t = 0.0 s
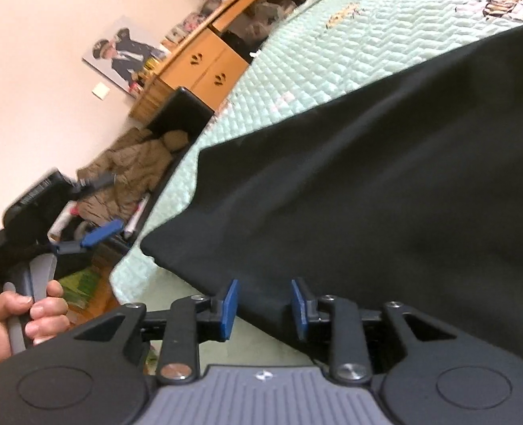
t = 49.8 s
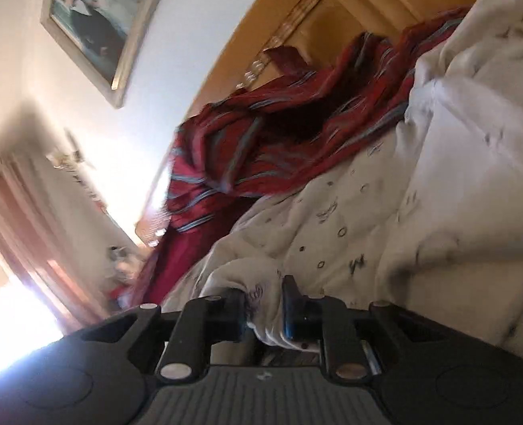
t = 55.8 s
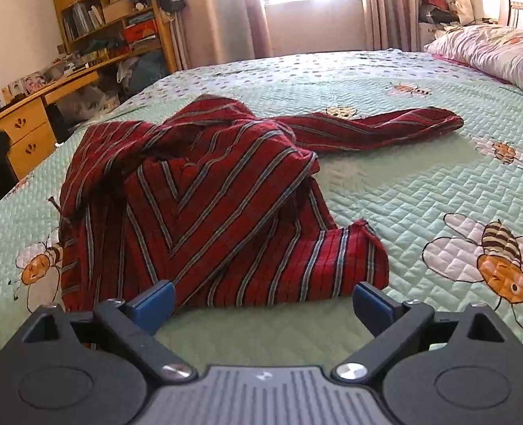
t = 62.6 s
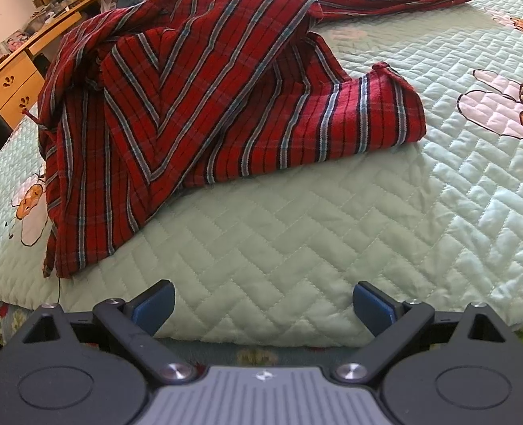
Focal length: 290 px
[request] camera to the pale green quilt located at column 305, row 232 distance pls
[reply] 0.19 m.
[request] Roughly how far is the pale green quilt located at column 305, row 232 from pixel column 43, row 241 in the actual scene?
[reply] 0.28 m.
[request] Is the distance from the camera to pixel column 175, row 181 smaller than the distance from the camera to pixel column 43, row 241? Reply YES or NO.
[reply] YES.
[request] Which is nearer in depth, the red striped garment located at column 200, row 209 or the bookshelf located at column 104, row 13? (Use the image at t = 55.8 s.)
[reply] The red striped garment.
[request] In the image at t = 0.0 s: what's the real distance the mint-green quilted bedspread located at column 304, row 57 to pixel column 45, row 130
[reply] 1.55 m.
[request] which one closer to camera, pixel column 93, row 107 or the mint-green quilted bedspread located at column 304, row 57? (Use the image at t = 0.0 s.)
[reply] The mint-green quilted bedspread located at column 304, row 57.
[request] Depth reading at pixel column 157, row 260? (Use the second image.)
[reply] 0.47 m.
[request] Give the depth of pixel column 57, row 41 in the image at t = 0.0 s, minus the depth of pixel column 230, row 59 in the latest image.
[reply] 1.10 m.
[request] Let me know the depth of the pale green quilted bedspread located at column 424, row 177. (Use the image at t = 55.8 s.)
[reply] 0.40 m.
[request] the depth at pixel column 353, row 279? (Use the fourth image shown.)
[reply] 0.17 m.
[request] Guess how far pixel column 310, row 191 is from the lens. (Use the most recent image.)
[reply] 0.21 m.
